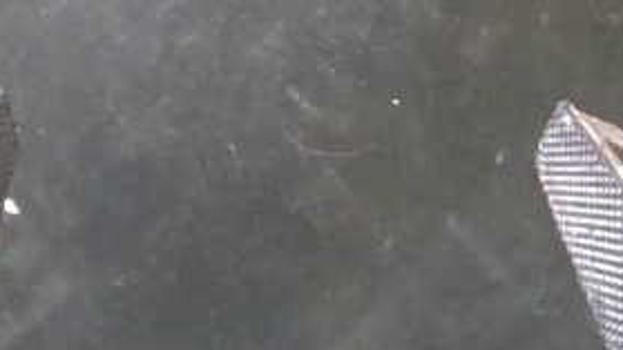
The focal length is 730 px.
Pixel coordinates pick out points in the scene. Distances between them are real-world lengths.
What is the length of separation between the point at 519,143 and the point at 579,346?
0.07m

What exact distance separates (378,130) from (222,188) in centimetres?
6.4

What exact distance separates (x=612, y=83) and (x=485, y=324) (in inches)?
3.64

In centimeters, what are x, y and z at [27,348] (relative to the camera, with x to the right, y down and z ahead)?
(-12.0, 7.4, 29.6)

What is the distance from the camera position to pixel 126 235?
28.9 centimetres

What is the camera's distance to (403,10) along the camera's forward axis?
0.27 metres

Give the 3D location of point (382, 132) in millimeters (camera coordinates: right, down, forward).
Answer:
(25, -16, 271)

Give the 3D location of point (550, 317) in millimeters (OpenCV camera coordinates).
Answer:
(80, 48, 258)

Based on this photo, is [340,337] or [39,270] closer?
[340,337]

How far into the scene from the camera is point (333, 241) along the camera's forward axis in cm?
27.3

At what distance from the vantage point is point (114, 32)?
293 millimetres

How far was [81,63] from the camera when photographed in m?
0.30

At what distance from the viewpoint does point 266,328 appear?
0.28 metres

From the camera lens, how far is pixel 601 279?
4.43 inches

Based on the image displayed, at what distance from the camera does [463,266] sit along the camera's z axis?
26.4 cm

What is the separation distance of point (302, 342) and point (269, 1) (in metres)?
0.13

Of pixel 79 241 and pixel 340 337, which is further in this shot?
pixel 79 241

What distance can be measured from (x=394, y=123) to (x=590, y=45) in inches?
2.78

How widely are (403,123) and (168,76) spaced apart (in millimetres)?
94

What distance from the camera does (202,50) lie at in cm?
28.5

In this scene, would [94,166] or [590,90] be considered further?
[94,166]
